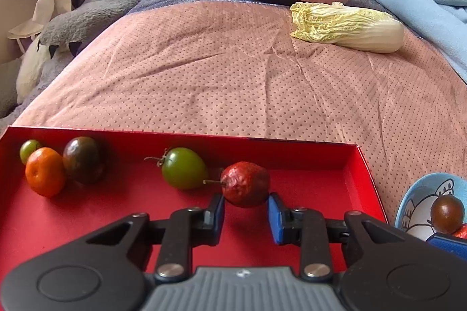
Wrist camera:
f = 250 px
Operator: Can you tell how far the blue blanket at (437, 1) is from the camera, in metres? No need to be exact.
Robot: About 0.52 metres.
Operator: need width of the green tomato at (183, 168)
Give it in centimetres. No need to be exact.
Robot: Approximately 3 centimetres.
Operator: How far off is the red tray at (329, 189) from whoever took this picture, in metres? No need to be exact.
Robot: I'd say 0.20 metres.
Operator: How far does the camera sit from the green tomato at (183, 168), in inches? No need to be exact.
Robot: Somewhere near 7 inches.
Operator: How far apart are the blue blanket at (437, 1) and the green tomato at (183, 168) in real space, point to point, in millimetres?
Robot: The distance is about 871 millimetres.
